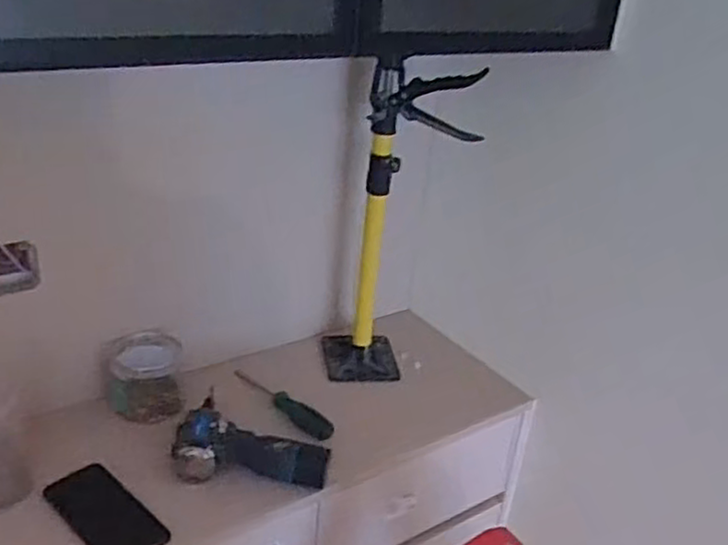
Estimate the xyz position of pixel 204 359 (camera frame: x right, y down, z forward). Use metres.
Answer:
(-0.268, 0.146, 1.224)

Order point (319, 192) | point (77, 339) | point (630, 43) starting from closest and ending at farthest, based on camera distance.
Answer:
point (630, 43)
point (77, 339)
point (319, 192)

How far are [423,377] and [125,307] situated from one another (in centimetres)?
50.2

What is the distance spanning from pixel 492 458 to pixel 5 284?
2.659 feet

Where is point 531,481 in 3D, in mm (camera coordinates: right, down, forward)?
(302, 379, 1322)

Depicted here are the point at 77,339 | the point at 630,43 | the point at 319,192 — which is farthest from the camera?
the point at 319,192

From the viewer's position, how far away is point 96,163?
1075mm

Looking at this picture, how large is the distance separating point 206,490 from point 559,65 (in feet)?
2.59

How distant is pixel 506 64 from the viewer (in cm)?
121.5

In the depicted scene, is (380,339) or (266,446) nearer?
(266,446)

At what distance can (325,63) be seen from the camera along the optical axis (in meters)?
1.20

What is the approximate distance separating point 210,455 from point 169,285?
0.34m

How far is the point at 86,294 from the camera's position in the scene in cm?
109.3

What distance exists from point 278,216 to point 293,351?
9.41 inches

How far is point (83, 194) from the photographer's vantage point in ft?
3.50

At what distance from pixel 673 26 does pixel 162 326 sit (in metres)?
0.85

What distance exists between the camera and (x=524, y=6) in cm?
99.0

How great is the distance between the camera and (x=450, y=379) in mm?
1256

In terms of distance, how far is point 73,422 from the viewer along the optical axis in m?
1.03

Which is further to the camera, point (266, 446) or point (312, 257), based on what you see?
point (312, 257)

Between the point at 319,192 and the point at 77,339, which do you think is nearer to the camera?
the point at 77,339

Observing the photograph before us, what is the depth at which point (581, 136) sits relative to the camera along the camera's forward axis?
1.04 m

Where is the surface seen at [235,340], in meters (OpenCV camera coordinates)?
(-0.221, 0.116, 1.256)
